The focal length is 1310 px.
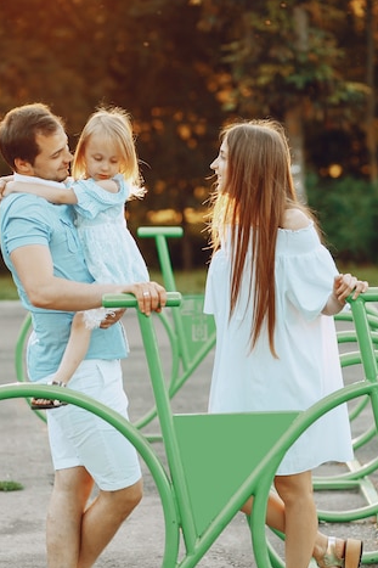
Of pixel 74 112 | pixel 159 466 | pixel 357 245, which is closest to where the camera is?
pixel 159 466

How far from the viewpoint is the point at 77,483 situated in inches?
160

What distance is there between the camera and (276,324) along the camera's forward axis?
402 centimetres

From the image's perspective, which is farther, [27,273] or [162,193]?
[162,193]

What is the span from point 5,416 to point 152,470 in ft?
16.3

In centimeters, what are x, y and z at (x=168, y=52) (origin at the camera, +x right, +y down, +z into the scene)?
(-46, -512, 2912)

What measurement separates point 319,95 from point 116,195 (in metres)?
16.7

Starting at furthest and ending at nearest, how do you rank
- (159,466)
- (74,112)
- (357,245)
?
(74,112) > (357,245) > (159,466)

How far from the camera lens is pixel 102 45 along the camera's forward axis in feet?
94.8

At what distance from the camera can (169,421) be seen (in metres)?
3.72

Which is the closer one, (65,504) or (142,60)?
(65,504)

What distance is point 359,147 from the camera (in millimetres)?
29679

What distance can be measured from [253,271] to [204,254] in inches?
1075

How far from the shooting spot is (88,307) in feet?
12.5

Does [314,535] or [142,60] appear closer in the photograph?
[314,535]

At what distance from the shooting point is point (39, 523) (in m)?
5.71

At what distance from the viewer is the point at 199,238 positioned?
98.5 ft

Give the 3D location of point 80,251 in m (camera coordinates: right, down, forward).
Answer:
(-0.34, -0.10, 4.10)

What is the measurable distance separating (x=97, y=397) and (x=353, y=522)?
2090 millimetres

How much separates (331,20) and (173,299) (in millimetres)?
21697

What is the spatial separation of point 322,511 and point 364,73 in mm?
24227

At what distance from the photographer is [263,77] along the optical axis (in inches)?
776

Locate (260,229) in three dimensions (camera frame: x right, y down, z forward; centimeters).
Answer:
(22, -17, 400)
